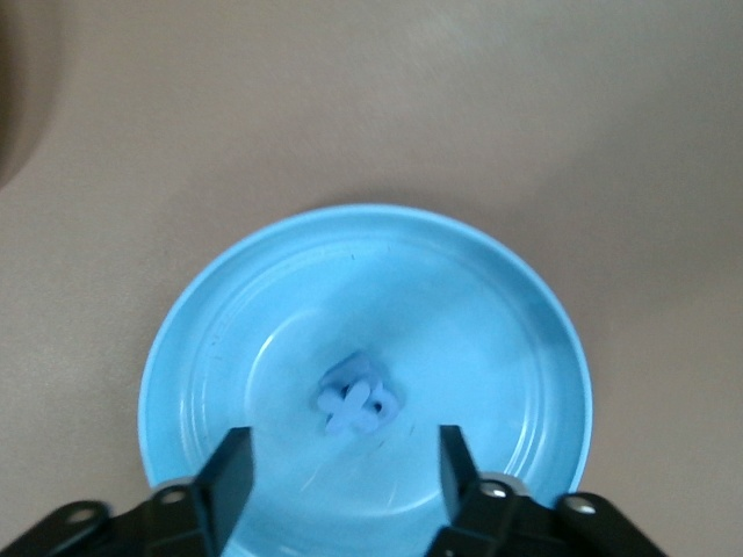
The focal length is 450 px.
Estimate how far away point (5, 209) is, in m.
0.200
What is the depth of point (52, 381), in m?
0.214
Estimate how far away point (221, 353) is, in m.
0.202
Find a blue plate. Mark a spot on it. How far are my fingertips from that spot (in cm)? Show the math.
Where the fingertips would meet: at (344, 443), depth ≈ 16.4 cm
Blue plate: at (473, 345), depth ≈ 21.0 cm
Ahead = object depth − fingertip depth = 21.0 − 16.4 = 4.6 cm
Right of the fingertips ≈ 5.7 cm
Down from the fingertips ≈ -2.9 cm
Distance = √(ahead² + right² + down²) = √(4.6² + 5.7² + (-2.9)²) = 7.9 cm
